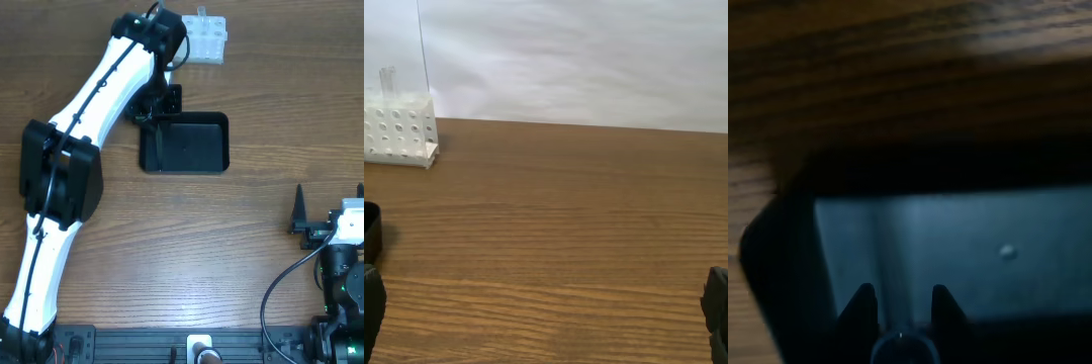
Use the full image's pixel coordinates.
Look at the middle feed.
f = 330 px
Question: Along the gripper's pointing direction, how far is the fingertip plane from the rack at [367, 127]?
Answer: 0.353 m

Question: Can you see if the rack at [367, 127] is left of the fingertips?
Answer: Yes

